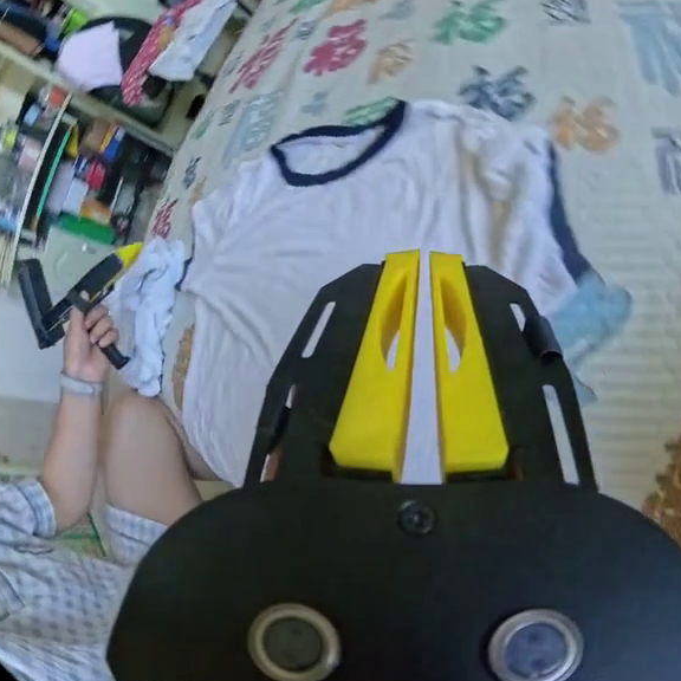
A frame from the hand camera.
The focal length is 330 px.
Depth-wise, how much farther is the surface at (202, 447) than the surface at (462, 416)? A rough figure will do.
475 millimeters

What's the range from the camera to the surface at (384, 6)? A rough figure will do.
377 millimeters

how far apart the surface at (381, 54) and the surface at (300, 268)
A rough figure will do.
337 millimeters

